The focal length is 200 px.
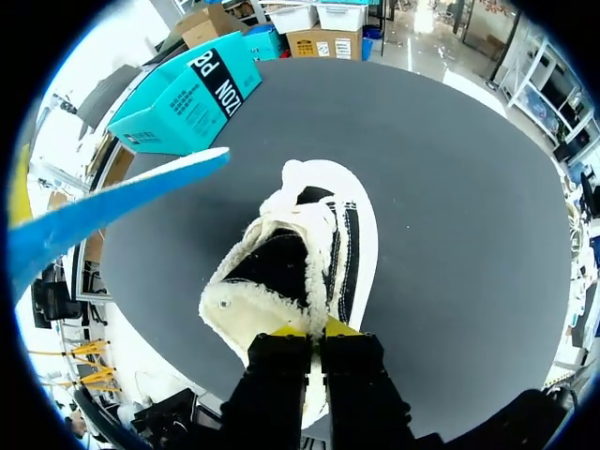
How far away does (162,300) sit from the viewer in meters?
0.24

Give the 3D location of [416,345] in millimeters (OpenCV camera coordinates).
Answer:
(121, 124, 183)

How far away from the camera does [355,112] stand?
26.4 centimetres

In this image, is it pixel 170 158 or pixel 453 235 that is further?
pixel 170 158

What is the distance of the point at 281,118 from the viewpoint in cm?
28.1

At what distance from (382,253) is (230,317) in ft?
0.56

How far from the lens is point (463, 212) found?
0.21 m

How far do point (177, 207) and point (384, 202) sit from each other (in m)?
0.32

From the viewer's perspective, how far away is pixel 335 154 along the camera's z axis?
9.85 inches

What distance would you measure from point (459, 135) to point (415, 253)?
0.775 feet

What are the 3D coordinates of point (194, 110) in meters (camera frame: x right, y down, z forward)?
(-0.185, -0.201, 0.218)

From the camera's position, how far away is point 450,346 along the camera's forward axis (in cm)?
17.3

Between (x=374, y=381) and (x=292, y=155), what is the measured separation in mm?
269

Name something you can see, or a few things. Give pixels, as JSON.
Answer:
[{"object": "shoebox", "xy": [183, 90]}, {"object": "shoe", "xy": [309, 235]}]

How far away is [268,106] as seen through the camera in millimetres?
295

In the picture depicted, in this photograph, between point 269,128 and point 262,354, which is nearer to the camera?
point 262,354

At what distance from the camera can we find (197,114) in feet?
0.75

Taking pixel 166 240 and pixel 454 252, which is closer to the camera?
pixel 454 252
